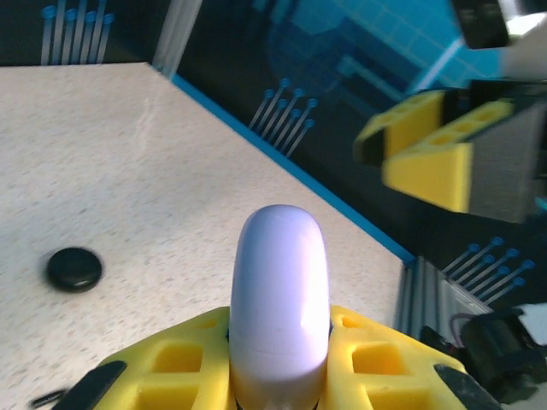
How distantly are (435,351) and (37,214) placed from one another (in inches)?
15.85

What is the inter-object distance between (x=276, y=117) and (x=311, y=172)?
0.483 ft

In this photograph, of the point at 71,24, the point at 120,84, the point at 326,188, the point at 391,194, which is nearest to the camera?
the point at 71,24

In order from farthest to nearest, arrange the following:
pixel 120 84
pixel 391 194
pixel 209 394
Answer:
pixel 391 194, pixel 120 84, pixel 209 394

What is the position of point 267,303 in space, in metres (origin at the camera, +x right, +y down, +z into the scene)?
(-0.001, 0.018, 0.062)

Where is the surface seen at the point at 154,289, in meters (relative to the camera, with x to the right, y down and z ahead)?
(-0.128, 0.091, 0.357)

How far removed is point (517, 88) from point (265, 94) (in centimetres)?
61.5

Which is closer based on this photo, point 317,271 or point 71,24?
point 317,271

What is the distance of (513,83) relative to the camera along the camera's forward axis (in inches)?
7.04

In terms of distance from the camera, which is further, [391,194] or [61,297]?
[391,194]

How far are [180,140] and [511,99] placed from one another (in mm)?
515

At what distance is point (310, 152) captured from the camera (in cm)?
74.2

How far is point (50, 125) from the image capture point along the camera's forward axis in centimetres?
45.6

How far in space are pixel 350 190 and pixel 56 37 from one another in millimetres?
612

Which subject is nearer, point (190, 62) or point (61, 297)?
point (61, 297)

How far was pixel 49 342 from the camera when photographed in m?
0.275

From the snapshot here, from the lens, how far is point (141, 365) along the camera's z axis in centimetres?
6.1

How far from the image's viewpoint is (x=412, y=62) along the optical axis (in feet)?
1.971

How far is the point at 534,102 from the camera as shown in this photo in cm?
14.6

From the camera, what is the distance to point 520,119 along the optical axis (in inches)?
5.73

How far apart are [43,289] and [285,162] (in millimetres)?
537

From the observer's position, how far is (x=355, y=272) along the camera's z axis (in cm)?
56.4

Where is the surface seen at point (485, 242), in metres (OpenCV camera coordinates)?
(0.426, 0.076, 0.661)
